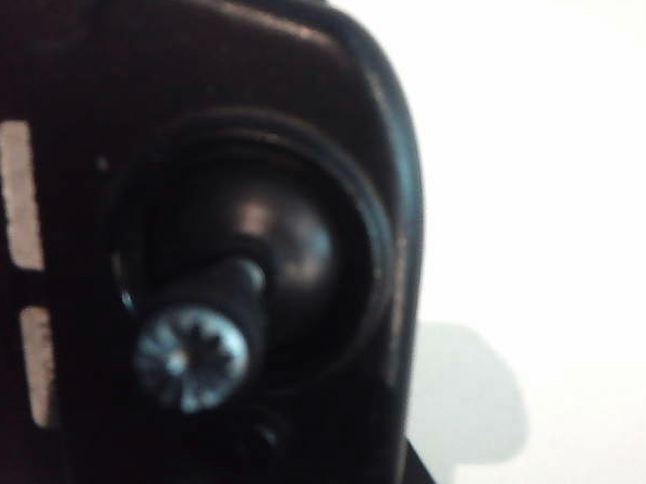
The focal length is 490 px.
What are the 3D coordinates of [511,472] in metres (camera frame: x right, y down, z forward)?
(0.047, 0.058, 0.123)

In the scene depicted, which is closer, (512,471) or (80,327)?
(80,327)

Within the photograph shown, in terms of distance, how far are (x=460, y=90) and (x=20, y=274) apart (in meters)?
0.080

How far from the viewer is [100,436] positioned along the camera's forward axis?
6.4 centimetres

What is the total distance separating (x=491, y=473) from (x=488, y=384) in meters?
0.026

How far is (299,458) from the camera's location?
0.062 m

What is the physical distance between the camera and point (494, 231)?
103mm

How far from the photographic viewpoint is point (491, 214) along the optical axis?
102 mm

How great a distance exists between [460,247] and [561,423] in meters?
0.052

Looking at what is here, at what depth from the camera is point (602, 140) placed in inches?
3.78

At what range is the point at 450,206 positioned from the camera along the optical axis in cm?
10.2

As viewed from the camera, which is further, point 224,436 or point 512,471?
point 512,471

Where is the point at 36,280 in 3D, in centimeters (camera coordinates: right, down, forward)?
(-3.9, 0.5, 6.8)

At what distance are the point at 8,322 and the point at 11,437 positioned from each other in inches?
0.80

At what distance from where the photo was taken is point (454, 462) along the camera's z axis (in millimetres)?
123

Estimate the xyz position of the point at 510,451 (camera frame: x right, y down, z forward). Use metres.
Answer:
(0.046, 0.052, 0.121)

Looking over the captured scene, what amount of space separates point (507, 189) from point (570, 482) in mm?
78

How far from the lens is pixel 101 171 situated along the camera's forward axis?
5.6 cm

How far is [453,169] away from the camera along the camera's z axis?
0.325 feet

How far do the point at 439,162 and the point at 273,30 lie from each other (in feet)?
0.182
